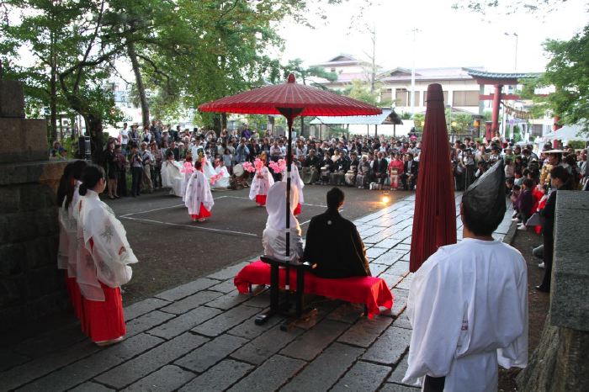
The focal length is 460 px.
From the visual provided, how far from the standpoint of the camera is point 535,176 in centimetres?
1103

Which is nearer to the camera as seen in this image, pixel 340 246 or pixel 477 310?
pixel 477 310

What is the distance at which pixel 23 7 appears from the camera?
10984 millimetres

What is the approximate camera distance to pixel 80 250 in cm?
454

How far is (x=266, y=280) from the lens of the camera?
5.66 meters

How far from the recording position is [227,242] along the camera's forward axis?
345 inches

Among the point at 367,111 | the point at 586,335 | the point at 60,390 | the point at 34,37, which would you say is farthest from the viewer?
the point at 34,37

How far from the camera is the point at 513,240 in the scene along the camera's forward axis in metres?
8.99

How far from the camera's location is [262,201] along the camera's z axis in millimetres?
12914

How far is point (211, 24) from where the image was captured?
53.8ft

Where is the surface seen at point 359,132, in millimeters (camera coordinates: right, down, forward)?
(5958, -5805, 41938)

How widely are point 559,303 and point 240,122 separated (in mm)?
37221

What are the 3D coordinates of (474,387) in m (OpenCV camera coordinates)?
(0.88, 0.93, 2.23)

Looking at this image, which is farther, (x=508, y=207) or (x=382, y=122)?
(x=382, y=122)

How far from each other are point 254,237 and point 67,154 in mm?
8501

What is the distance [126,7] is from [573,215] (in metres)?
12.3

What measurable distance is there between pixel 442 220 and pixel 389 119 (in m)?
21.6

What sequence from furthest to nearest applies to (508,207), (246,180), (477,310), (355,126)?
(355,126), (246,180), (508,207), (477,310)

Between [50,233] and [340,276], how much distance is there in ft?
10.7

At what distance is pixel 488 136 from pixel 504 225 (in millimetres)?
20270

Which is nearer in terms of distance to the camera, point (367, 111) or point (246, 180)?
point (367, 111)

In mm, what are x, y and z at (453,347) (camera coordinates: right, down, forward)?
(735, 704, 2127)

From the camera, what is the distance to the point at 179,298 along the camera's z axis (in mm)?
5699
